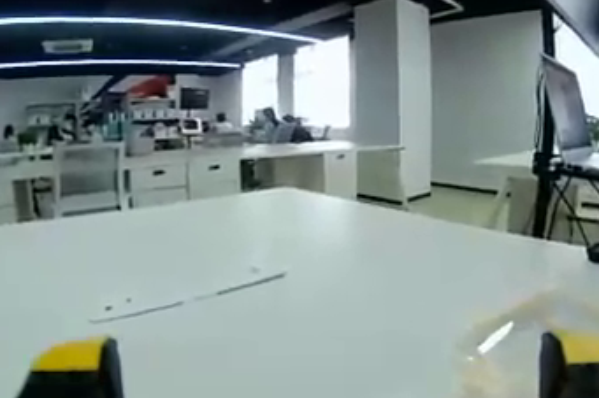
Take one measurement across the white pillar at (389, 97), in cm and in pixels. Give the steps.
Physical size: about 99.5 cm
Edge pixels: (353, 97), (431, 97)
Size in pixels = 431 - 353 = 78 px
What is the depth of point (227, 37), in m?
5.681
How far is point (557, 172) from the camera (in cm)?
65.7
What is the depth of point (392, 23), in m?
4.182
